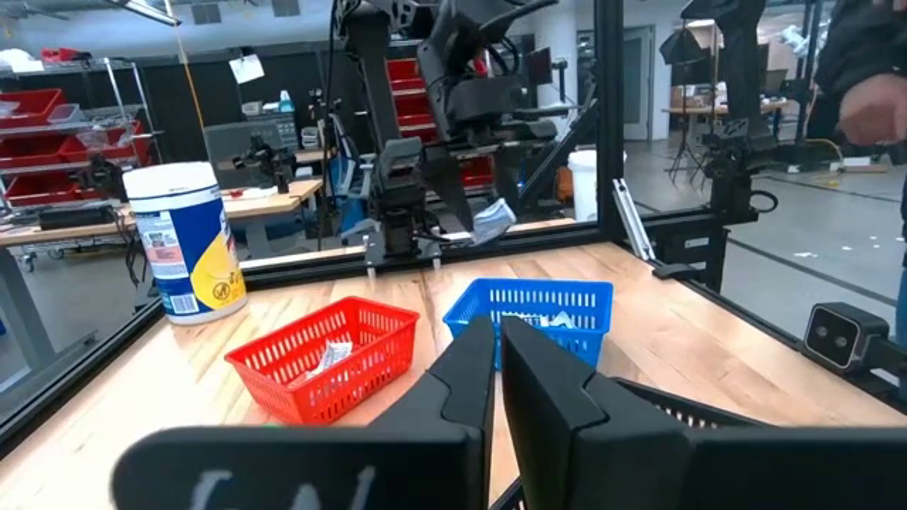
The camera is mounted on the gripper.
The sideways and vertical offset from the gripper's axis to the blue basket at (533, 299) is 7 cm to the right and 16 cm down.
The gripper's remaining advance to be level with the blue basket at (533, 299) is 36 cm.
